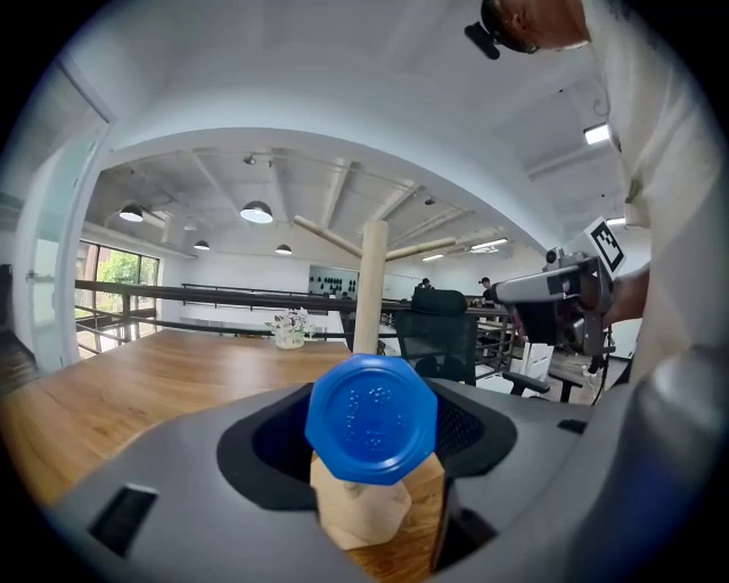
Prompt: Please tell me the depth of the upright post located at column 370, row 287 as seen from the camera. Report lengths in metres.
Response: 0.14 metres.

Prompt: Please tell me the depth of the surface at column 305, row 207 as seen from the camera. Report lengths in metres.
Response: 4.96 metres.

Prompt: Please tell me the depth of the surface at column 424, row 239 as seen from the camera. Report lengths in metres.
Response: 5.93 metres.

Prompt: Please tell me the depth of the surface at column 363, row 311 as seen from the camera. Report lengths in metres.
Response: 0.14 metres.

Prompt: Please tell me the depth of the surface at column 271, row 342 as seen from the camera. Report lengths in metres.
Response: 0.76 metres.

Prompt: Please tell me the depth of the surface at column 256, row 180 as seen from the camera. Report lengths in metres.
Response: 3.33 metres.

